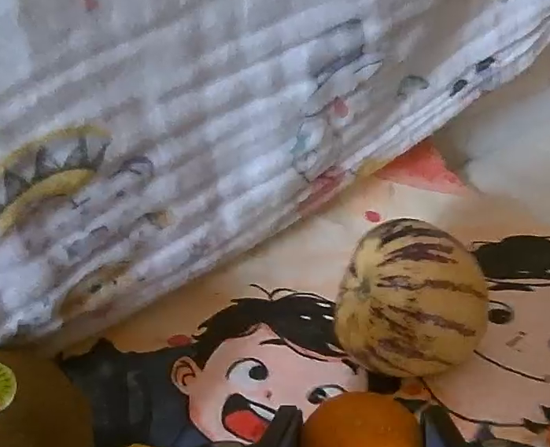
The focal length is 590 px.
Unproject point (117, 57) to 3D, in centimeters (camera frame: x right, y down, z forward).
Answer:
(-4.1, -4.3, 14.4)

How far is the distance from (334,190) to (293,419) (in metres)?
0.126

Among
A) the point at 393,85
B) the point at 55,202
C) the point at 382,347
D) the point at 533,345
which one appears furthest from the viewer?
the point at 393,85

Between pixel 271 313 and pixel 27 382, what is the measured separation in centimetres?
10.4

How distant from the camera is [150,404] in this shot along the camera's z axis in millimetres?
192

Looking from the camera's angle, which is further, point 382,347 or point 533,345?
point 533,345

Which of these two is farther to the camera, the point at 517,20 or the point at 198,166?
the point at 517,20

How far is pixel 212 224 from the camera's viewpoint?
194 millimetres

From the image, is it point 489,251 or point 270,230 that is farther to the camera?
point 489,251

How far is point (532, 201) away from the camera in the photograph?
0.293 metres

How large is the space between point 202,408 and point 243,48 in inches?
4.63

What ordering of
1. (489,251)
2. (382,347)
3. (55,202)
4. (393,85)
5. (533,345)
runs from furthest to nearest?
(489,251), (393,85), (533,345), (382,347), (55,202)

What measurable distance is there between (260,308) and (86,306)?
75 mm

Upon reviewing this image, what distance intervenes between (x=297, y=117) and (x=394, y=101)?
60mm

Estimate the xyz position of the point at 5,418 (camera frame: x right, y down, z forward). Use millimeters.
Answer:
(-73, 49, 137)

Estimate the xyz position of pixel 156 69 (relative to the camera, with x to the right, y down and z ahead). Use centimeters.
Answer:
(-3.3, -4.2, 15.3)

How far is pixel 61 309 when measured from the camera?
0.553ft

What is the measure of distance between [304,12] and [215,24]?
0.033 meters

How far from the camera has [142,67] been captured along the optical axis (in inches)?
5.91

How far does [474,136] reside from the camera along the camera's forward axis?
0.327 metres

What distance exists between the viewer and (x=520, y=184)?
1.006 feet

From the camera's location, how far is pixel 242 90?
0.576 ft

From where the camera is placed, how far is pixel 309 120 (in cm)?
19.9
